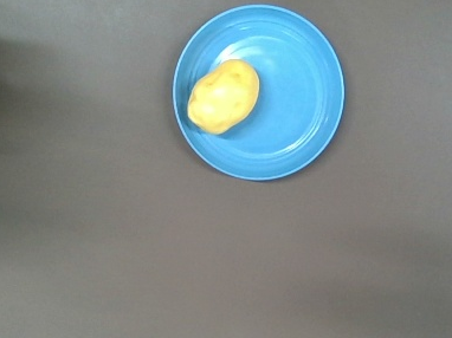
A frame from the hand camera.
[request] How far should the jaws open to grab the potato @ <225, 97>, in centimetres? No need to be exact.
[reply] About 6 centimetres.
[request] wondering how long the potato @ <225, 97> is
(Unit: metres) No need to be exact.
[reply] About 0.09 metres.
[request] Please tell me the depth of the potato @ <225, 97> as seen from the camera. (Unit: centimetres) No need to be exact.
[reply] About 50 centimetres.
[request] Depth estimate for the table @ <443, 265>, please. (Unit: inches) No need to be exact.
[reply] About 23 inches.
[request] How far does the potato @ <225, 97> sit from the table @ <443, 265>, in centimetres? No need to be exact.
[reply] About 35 centimetres.
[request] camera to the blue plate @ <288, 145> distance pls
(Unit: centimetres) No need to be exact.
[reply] About 56 centimetres.
